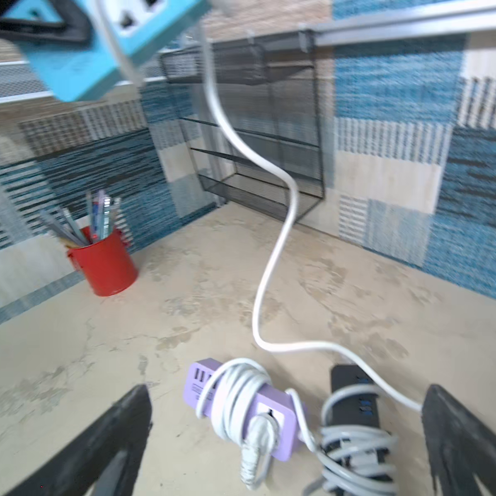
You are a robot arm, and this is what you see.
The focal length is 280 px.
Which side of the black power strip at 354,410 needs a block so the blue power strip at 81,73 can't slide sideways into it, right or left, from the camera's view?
left

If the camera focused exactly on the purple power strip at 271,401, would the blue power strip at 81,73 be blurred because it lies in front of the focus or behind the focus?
in front of the focus

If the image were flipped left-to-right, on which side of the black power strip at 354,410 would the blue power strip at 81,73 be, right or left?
right

